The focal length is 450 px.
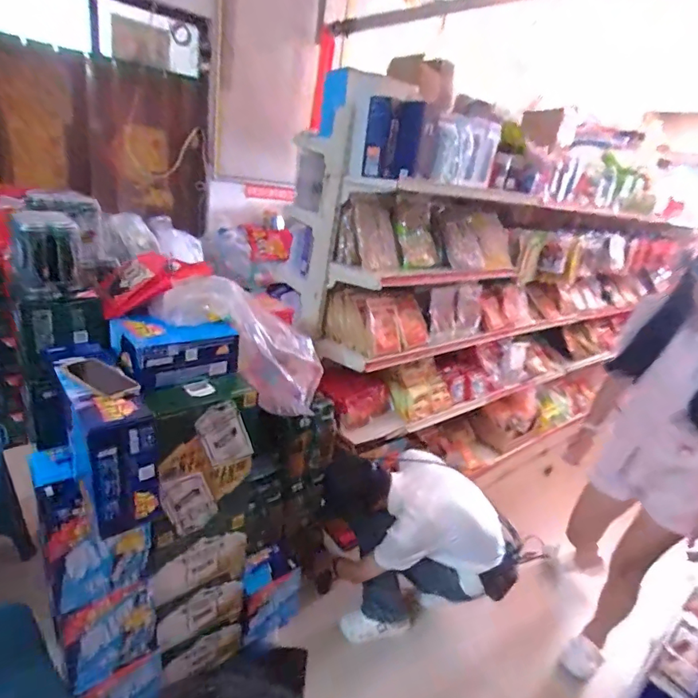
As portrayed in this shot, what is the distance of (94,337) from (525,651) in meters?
1.980

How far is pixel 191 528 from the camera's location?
122.9 centimetres

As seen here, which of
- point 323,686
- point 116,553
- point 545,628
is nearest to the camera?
point 116,553

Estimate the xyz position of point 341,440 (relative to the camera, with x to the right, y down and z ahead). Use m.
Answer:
(-0.028, 0.360, 1.754)

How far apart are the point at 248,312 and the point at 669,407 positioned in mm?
1303

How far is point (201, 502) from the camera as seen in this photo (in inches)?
47.96

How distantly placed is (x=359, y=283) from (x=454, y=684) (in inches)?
59.30

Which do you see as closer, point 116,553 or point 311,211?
point 116,553

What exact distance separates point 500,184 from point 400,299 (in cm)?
68.3

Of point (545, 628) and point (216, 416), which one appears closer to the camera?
point (216, 416)

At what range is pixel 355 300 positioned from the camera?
1.766m

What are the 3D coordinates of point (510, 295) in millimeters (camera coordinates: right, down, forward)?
(915, -303, 2536)

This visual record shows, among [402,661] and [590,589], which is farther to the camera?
[590,589]

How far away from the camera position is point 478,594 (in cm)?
155.2

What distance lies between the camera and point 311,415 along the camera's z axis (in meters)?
1.511

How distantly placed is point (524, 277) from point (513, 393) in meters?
0.677

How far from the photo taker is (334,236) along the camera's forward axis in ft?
5.605

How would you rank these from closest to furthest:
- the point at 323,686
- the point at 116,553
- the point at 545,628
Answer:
1. the point at 116,553
2. the point at 323,686
3. the point at 545,628

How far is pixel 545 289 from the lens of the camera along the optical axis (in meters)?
2.666

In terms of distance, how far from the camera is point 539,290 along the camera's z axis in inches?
104.47

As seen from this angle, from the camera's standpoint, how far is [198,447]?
1125 millimetres

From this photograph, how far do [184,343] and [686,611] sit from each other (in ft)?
5.932

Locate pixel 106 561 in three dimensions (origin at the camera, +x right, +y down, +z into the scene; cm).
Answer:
(-56.5, 49.5, 104.6)
